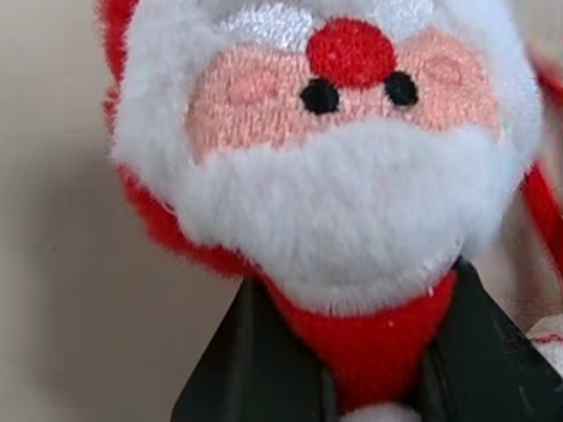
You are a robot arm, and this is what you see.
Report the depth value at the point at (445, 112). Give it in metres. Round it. That's 0.07 metres.
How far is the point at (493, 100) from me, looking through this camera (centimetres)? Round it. Depth: 8 centimetres.
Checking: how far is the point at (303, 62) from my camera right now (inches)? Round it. 3 inches, roughly.
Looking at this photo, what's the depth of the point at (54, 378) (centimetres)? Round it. Approximately 10 centimetres.
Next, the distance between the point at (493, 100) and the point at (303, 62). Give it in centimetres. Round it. Approximately 2 centimetres.
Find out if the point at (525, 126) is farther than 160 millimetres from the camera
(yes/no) No
